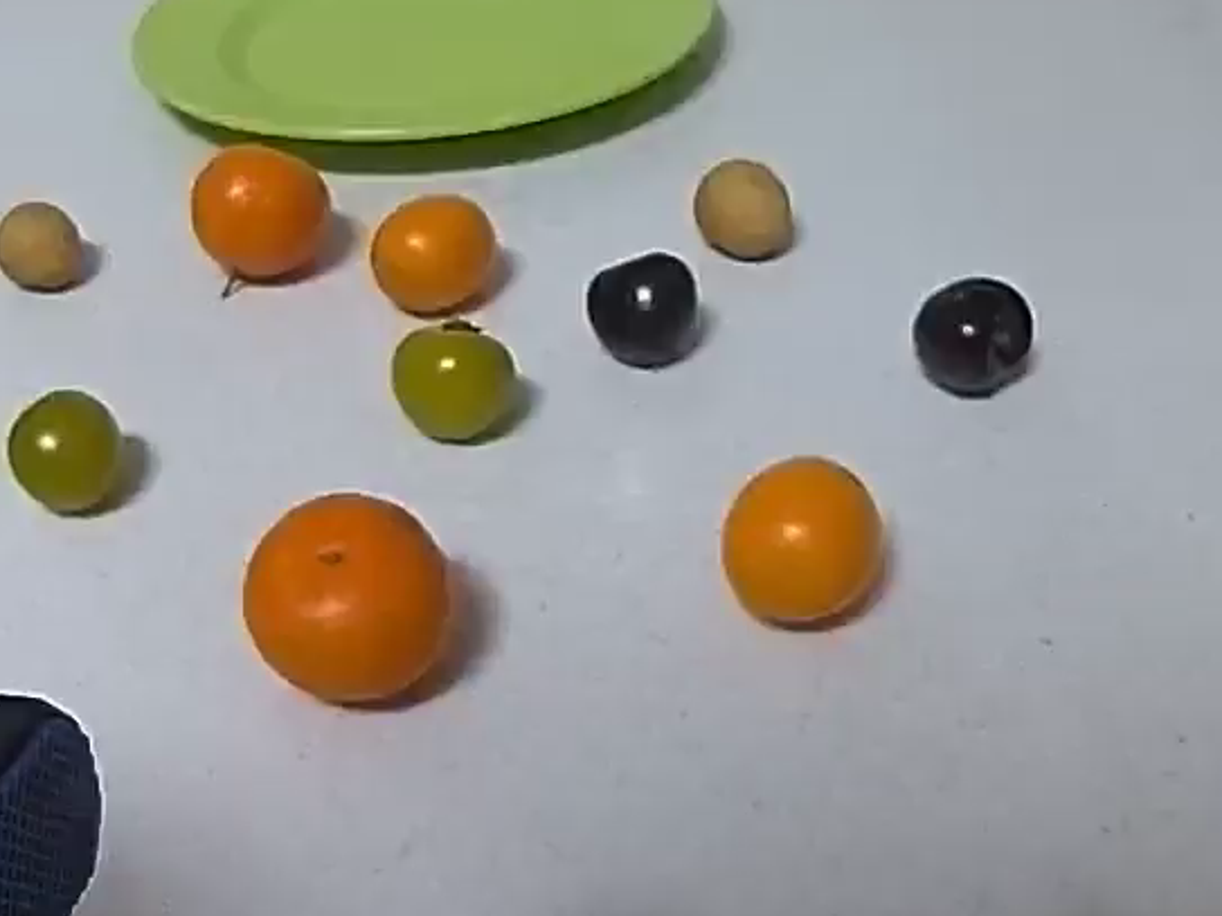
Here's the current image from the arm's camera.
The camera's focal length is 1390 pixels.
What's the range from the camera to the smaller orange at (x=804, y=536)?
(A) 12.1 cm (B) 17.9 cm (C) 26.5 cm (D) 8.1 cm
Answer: (C) 26.5 cm
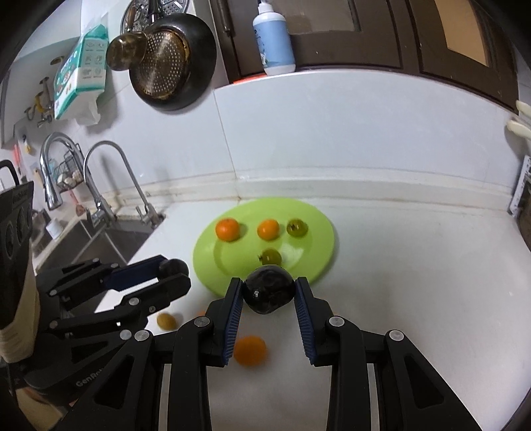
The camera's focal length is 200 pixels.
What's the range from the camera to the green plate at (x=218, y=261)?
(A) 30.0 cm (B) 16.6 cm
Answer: (A) 30.0 cm
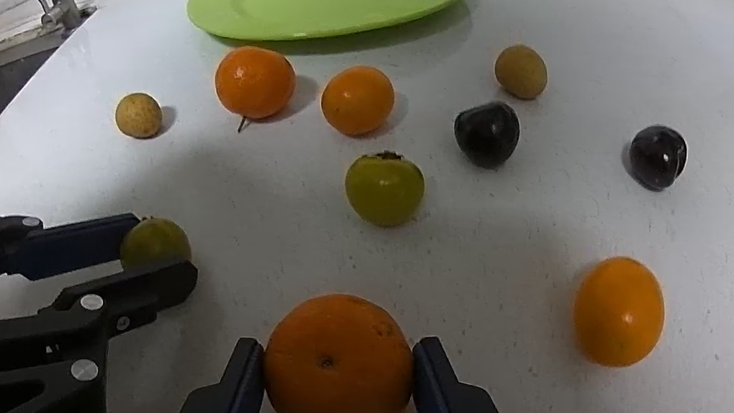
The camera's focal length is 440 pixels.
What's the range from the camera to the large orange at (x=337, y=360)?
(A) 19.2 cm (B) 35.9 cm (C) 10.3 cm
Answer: (C) 10.3 cm
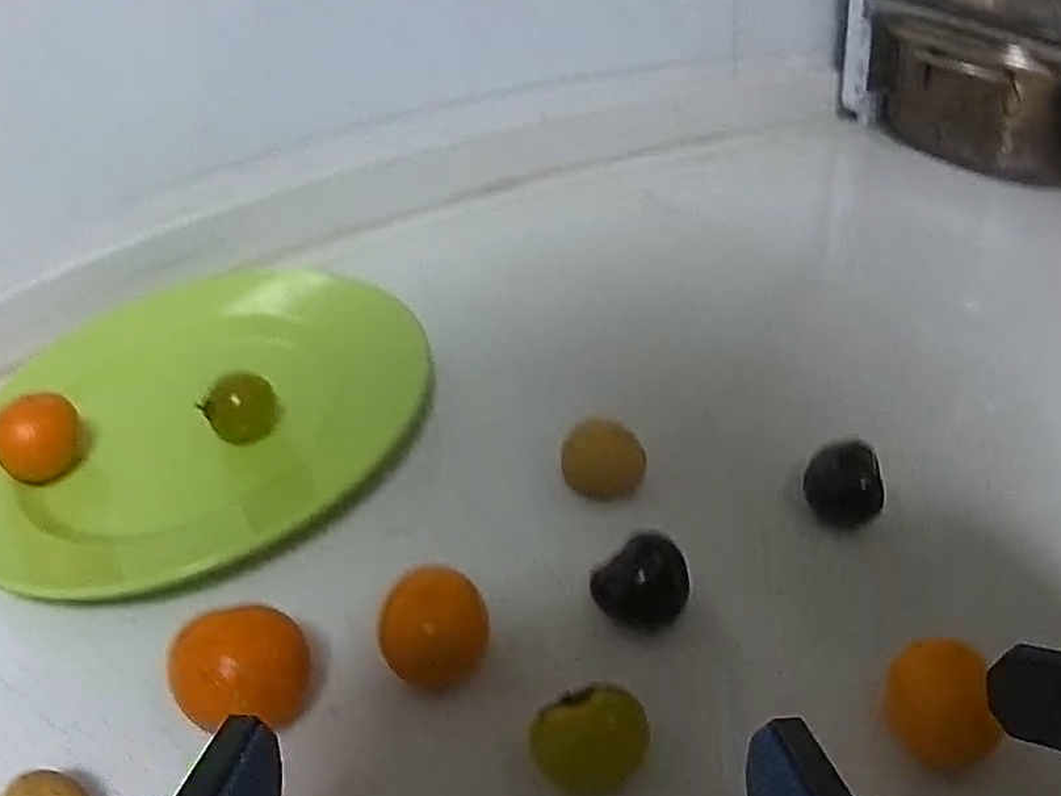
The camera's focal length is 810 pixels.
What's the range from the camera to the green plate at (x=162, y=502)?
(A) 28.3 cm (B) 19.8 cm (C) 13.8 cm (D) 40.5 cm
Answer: (A) 28.3 cm
